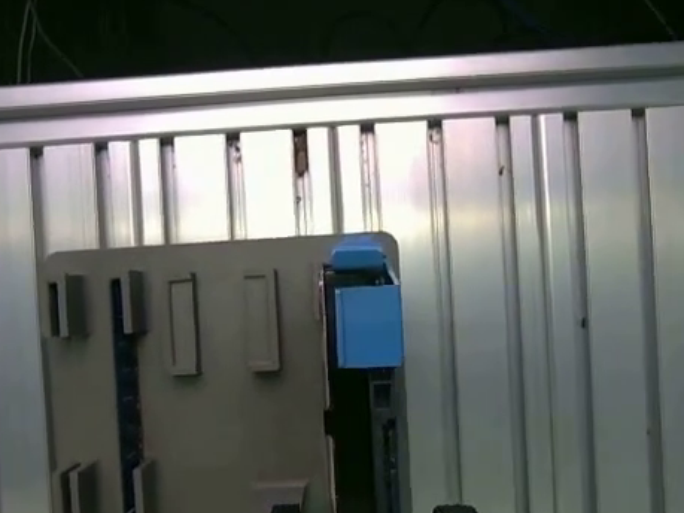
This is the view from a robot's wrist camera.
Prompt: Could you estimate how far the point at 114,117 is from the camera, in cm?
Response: 36.0 centimeters

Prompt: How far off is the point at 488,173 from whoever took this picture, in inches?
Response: 14.1 inches

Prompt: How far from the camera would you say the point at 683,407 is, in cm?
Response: 34.7 centimeters

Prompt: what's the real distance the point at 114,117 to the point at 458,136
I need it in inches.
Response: 8.1 inches

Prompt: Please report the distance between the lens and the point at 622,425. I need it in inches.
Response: 13.6 inches

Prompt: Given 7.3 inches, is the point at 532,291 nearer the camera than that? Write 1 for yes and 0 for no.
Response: 0

